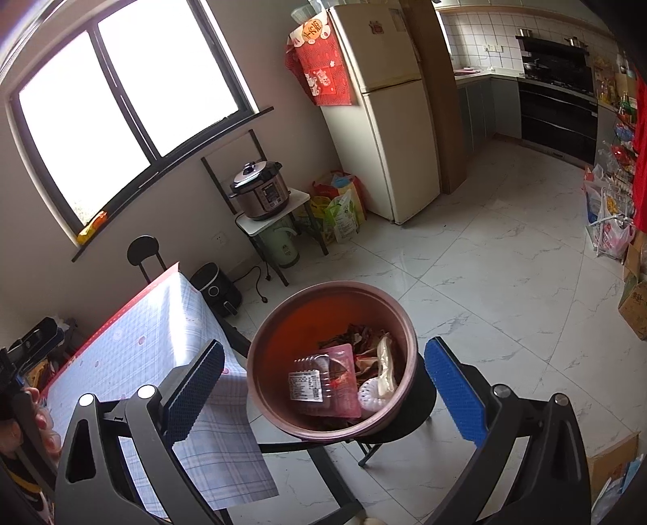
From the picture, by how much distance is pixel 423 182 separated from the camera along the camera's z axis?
57.64 inches

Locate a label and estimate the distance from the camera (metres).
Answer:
[306, 386], 0.372 metres

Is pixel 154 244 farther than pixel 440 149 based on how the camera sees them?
No

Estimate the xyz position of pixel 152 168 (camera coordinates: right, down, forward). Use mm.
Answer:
(-1045, -621, 1184)

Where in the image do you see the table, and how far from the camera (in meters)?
[162, 323], 0.479 meters

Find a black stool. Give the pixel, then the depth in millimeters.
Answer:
(421, 412), 452 millimeters

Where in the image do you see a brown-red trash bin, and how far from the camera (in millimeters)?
(283, 319), 436 millimeters

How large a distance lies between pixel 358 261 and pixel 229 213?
88.0cm

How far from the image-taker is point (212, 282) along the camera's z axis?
1.374 meters

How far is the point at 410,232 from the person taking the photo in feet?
4.919

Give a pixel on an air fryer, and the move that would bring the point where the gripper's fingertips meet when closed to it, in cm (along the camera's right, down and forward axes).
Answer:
[216, 289], offset (-63.1, 8.8, 127.2)

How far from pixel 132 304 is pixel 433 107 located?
1.825 metres

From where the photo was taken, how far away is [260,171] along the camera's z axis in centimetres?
114.0

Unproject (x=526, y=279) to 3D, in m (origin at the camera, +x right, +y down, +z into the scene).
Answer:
(1.060, 0.057, 0.964)

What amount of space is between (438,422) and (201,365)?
973 mm

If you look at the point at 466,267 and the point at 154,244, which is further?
the point at 466,267

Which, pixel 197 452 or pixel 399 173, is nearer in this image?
pixel 197 452

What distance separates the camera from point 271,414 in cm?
30.0

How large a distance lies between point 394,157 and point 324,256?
29.78 inches

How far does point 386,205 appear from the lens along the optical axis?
1516 mm

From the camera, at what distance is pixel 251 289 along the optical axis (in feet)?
5.316

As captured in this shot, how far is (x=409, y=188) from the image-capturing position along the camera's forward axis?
4.680ft
